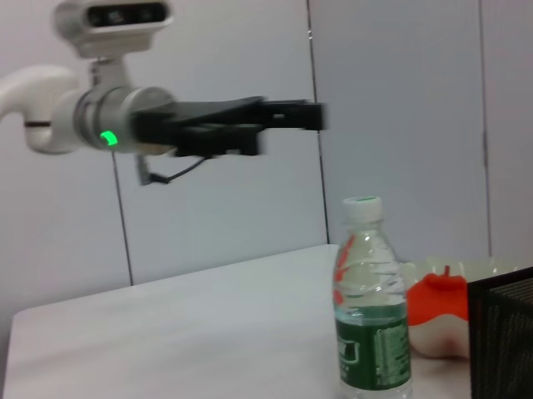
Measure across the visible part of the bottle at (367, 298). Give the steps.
Physical size ≈ 5.9 cm
Edges: (333, 300), (405, 296)
Apparent size = √((405 − 333)² + (300 − 296)²) = 72 px
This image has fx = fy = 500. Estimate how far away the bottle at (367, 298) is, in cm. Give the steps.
Distance = focal length × physical size ÷ apparent size = 500 × 5.9 ÷ 72 = 41.0 cm
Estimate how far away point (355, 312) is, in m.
0.409
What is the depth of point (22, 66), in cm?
80.6
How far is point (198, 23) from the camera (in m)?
0.906
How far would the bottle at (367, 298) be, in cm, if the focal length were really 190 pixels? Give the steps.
Distance = focal length × physical size ÷ apparent size = 190 × 5.9 ÷ 72 = 15.6 cm
